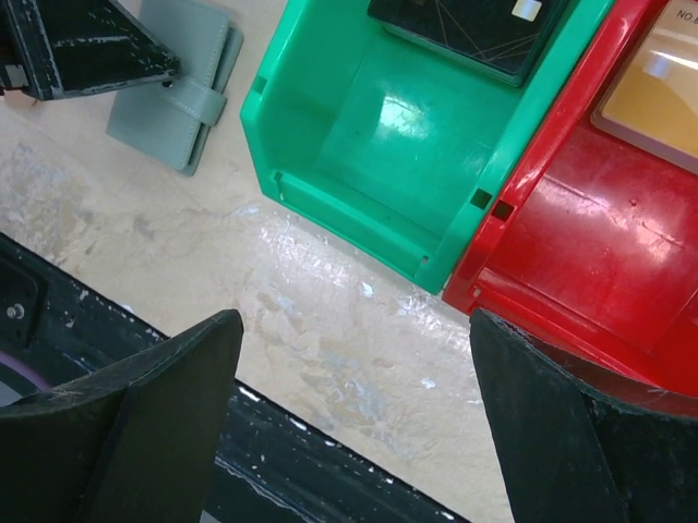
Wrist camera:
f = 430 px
What lateral direction in this image must the dark card near (500,35) travel to become aligned with the gripper?
=> left
With a reach of 3.1 in from the fingertips, would the gripper be unable to touch the red bin near (582,253) without moving the arm?
=> yep
In the image, to move the dark card near (500,35) to the red bin near (582,253), is the direction down or up?
=> down
